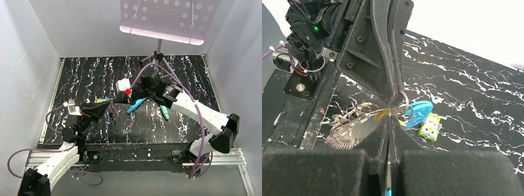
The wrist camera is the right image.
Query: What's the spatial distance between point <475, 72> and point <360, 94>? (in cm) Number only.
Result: 41.6
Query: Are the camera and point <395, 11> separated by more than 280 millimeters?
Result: no
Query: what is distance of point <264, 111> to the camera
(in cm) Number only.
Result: 40.4
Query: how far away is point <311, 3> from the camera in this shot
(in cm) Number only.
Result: 25.2
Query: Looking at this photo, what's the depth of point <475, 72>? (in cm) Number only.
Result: 63.4
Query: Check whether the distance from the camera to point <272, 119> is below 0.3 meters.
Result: no
